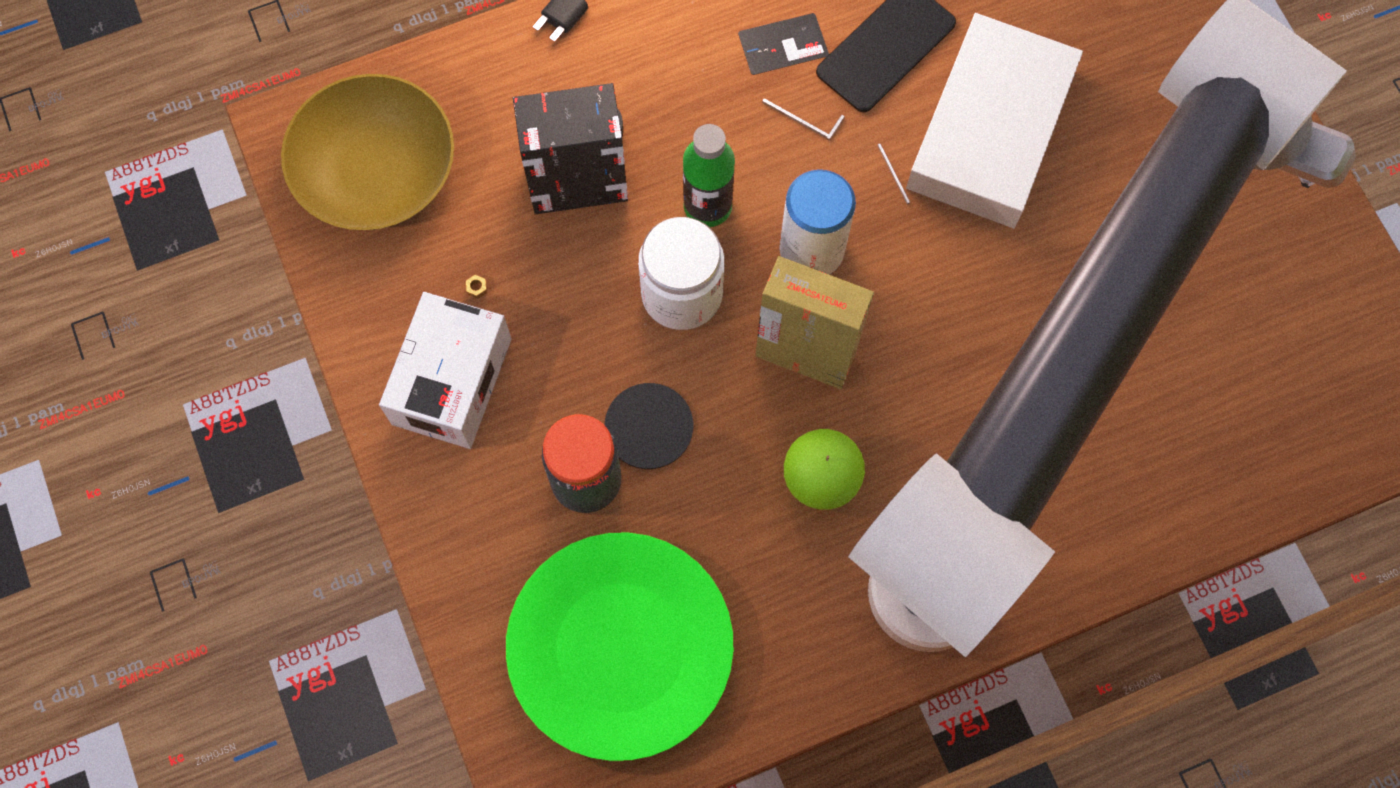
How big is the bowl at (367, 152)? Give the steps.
Real size ≈ 17.2 cm
Edge pixels: (281, 152), (453, 152)
Size in pixels = 453 − 281 = 172 px
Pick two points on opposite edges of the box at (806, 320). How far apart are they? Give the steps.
Real size ≈ 9.3 cm
Edge pixels: (761, 304), (858, 340)
Size in pixels = √((858 − 761)² + (340 − 304)²) = 103 px
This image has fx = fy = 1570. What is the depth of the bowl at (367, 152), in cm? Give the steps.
Depth = focal length × real size ÷ size in pixels = 1570 × 17.2 ÷ 172 = 157.0 cm
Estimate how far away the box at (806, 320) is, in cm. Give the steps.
Depth = focal length × real size ÷ size in pixels = 1570 × 9.3 ÷ 103 = 141.8 cm
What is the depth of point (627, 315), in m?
1.569
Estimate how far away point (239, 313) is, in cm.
222.3
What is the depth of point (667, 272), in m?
1.468
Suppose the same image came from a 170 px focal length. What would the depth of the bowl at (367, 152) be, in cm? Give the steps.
Depth = focal length × real size ÷ size in pixels = 170 × 17.2 ÷ 172 = 17.0 cm
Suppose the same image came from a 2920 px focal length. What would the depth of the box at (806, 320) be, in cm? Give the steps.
Depth = focal length × real size ÷ size in pixels = 2920 × 9.3 ÷ 103 = 263.7 cm
